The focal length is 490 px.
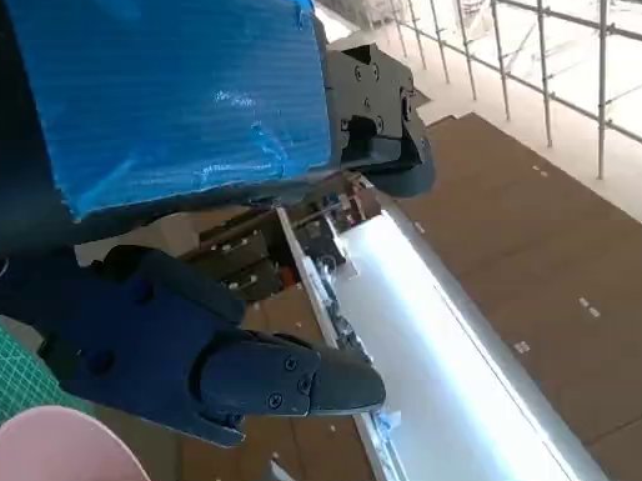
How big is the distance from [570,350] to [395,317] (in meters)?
1.022

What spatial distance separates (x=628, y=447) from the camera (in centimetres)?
150.4

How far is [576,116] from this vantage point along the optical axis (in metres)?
3.355

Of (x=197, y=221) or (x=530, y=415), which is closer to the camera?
(x=530, y=415)

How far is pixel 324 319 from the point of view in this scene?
248.0 centimetres

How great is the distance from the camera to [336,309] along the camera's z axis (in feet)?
9.208

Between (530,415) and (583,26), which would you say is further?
(583,26)

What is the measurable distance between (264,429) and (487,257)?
1.331 meters

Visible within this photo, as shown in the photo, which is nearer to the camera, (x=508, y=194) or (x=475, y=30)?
(x=508, y=194)

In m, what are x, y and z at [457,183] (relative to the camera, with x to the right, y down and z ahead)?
(0.831, -0.347, 2.963)

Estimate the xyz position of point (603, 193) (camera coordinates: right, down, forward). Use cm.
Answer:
(167.1, -28.1, 283.1)

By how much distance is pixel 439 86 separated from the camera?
4452mm

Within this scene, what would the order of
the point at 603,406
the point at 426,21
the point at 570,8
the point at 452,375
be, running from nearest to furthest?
1. the point at 603,406
2. the point at 452,375
3. the point at 570,8
4. the point at 426,21

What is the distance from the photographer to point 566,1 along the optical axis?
3151mm

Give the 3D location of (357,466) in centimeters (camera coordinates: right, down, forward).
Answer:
(13.5, 83.1, 175.5)

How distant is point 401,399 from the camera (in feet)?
7.520

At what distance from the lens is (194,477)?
1983 millimetres

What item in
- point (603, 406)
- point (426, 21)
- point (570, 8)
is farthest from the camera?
point (426, 21)

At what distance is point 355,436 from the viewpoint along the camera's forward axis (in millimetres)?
1849

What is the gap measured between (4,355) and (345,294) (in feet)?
8.583

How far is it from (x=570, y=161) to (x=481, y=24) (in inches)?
62.19

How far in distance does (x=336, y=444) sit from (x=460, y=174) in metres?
1.849

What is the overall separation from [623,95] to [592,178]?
52.0cm
